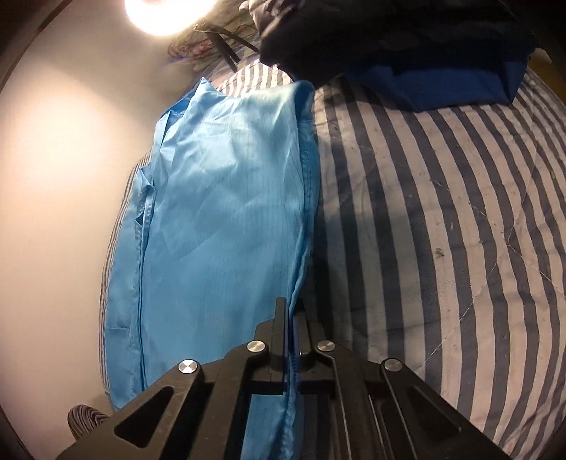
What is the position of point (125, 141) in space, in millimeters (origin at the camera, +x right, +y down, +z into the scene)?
(-612, -388, 618)

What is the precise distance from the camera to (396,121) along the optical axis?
0.489 ft

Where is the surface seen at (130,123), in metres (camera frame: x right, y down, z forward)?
(-0.615, -0.477, 0.622)

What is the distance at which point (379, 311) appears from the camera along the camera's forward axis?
121mm

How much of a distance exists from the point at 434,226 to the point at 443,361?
3.31 inches

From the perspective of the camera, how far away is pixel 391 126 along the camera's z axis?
0.151m

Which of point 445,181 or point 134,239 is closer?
point 445,181

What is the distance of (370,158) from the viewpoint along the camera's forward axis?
0.507 feet

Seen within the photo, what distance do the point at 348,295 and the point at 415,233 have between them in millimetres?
60

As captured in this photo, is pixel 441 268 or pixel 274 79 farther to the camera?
pixel 274 79

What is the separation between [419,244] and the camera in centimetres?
11.8

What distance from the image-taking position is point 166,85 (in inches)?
29.18

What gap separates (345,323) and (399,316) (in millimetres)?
36

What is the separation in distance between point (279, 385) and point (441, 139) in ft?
0.624

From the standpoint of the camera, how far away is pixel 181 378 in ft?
0.184

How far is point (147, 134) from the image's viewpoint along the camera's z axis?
700mm

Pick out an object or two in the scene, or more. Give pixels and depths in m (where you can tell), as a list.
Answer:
- garment [219,212]
- white wall [63,176]
- striped bed cover [442,230]: 0.112 m
- dark blue folded cloth [442,84]

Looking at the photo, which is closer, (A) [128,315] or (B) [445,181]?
(B) [445,181]
